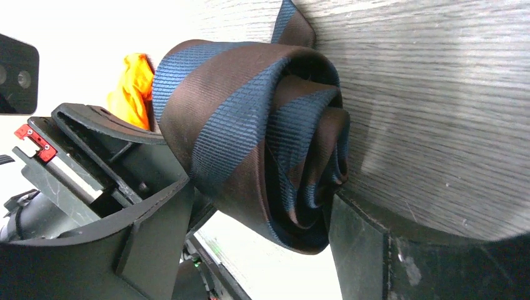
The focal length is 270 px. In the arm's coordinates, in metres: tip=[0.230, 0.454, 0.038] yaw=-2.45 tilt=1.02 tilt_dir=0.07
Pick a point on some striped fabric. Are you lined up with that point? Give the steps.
Striped fabric: pixel (252, 118)
Where the gripper would land if lowered vertically: (298, 171)
Error right in the picture ≈ 0.039 m (as if seen from straight overhead; perspective puts the point's pixel left of the landing spot)
Error up in the picture ≈ 0.049 m
Picture right, in the arm's axes = (cos(yaw), sin(yaw)) = (cos(-2.45), sin(-2.45)) = (-0.770, -0.638)
Picture up, in the arm's axes = (-sin(yaw), cos(yaw)) = (0.638, -0.770)
Move = error right × picture right + error up × picture up = 0.039 × (-0.770, -0.638) + 0.049 × (0.638, -0.770) = (0.001, -0.063) m
Goal = tip + move = (0.230, 0.454) + (0.001, -0.063) = (0.231, 0.391) m
Distance to move = √(0.001² + (-0.063)²) = 0.063 m
Lined up (within 0.02 m)? 0.063 ≥ 0.02, so no
